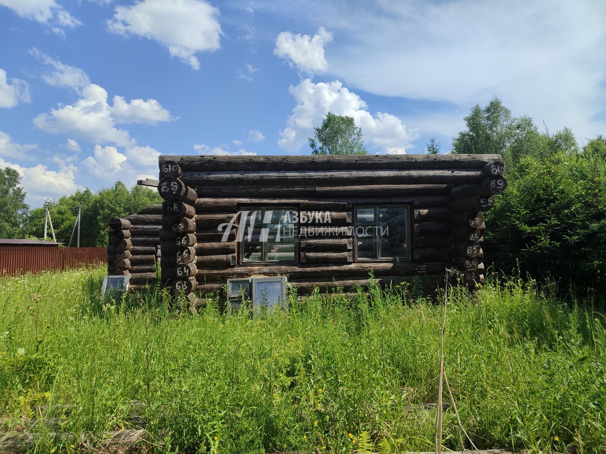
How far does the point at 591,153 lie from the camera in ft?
31.9

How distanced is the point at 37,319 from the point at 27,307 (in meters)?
0.66

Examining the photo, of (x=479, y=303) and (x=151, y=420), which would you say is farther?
(x=479, y=303)

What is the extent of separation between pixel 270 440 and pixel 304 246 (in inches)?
202

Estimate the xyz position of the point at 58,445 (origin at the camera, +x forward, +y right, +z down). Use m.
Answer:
(2.59, -1.93, 1.72)

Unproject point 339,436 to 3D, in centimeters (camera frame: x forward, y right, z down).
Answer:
(261, 29, 166)

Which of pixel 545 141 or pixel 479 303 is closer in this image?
pixel 479 303

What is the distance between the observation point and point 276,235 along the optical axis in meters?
7.93

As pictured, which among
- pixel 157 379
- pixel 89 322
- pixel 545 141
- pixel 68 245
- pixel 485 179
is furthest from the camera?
pixel 68 245

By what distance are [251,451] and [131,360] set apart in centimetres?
195

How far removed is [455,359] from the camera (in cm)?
374

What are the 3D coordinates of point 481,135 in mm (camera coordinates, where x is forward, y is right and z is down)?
(30562, 16566, -8481)

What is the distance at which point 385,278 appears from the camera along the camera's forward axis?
7723mm

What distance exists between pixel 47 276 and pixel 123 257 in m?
3.78

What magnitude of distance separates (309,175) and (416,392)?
5293 millimetres

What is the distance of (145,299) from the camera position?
295 inches

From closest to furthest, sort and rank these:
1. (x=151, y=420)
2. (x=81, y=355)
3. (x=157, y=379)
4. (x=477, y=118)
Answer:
(x=151, y=420) → (x=157, y=379) → (x=81, y=355) → (x=477, y=118)

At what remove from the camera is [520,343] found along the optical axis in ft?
13.8

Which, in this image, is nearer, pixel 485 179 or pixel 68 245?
pixel 485 179

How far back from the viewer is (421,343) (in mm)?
4004

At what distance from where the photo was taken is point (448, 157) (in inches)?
311

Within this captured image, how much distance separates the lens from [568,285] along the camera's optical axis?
7.57 m

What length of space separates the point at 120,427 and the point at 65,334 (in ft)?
6.22
